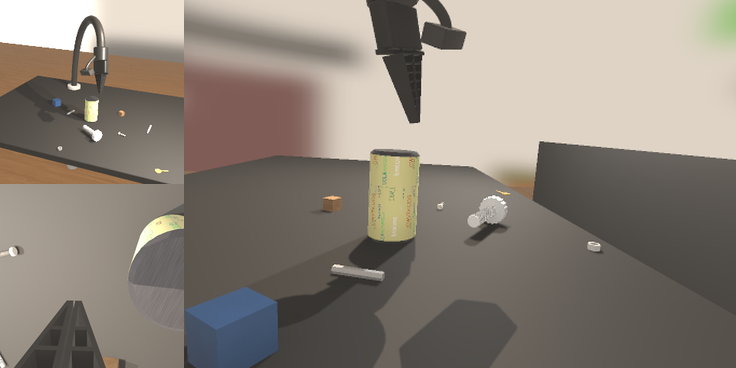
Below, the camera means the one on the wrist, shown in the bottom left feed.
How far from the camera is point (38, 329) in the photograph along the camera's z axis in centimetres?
32.7

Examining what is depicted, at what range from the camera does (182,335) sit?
277mm

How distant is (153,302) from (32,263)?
0.632 feet

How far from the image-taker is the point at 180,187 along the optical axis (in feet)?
0.75

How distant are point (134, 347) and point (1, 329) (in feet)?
0.64

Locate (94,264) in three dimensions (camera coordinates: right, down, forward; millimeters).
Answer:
(3, -14, 275)

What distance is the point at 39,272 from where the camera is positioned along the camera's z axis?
0.975ft

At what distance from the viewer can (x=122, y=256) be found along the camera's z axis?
264 mm

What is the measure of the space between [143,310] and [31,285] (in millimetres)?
196

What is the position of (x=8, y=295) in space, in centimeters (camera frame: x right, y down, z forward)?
(-11.6, 2.8, 32.1)

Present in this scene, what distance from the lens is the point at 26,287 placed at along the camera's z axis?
0.31 m

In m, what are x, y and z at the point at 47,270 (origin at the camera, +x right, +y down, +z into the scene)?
(-0.057, -0.007, 0.294)

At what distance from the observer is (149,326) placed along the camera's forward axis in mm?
284

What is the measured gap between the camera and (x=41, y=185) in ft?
0.86

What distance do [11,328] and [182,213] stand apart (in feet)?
0.90

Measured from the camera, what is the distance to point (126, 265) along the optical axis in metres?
0.27
